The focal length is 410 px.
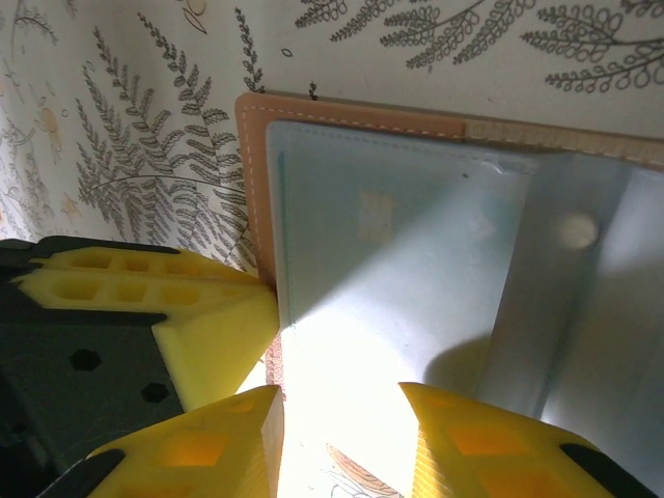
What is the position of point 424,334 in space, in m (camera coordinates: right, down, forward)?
(0.019, 0.018, 0.087)

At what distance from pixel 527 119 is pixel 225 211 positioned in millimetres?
93

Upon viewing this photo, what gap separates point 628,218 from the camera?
0.208 ft

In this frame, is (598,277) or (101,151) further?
(101,151)

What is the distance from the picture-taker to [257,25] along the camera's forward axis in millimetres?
97

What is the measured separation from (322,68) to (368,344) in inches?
2.58

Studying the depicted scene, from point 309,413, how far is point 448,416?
0.074 meters

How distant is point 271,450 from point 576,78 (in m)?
0.084

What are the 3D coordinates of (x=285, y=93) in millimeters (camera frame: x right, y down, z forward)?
(-12, -38, 99)

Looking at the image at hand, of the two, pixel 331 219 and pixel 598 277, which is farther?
pixel 331 219

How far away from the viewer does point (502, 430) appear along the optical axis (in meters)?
0.069

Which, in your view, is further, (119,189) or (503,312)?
(119,189)

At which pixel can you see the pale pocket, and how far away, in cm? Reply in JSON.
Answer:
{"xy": [416, 259], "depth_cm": 8.0}

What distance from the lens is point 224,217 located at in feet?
0.435

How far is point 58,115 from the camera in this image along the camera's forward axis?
17.9cm

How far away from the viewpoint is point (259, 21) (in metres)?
0.096

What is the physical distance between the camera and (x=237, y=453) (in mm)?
62

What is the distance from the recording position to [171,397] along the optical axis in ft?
0.323
